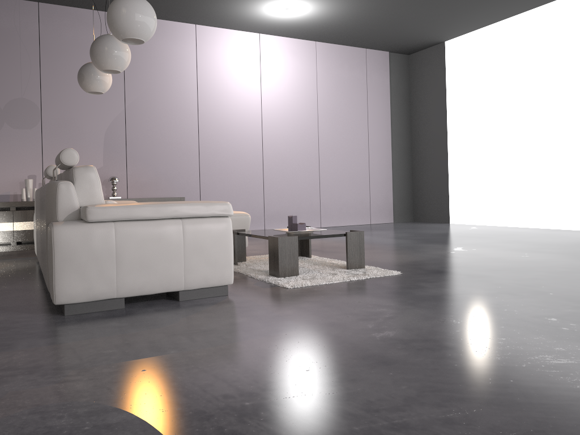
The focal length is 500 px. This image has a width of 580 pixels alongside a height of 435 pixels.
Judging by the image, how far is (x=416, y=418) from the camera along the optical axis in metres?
1.25

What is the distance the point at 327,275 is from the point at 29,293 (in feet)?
6.14

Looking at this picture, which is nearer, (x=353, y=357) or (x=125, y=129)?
(x=353, y=357)

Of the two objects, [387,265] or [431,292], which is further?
[387,265]

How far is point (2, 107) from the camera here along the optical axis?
5.98 metres

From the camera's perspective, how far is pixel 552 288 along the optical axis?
281 centimetres

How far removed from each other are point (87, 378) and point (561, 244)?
15.2 ft

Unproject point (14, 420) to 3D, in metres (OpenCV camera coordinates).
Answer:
(-0.71, 0.59, 1.30)

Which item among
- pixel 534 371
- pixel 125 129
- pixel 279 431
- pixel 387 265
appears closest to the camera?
pixel 279 431

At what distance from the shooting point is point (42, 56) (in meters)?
6.19

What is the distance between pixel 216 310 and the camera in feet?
8.15

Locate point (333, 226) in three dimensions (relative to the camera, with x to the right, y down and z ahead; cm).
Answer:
(71, 56, 822)

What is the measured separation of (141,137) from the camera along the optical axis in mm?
6745

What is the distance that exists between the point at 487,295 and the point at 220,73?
556cm

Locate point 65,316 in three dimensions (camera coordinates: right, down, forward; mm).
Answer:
(-1087, 601, 2428)

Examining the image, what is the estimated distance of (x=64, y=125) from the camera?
20.7 ft

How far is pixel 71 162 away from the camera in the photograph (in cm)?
280

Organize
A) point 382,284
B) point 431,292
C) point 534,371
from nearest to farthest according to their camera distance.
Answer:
point 534,371 → point 431,292 → point 382,284

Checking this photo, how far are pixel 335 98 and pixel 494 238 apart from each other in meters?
3.68

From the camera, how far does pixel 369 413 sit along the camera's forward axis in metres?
1.29

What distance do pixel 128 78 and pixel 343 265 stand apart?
437 cm

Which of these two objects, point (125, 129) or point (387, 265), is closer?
point (387, 265)

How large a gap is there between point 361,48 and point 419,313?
22.7 ft
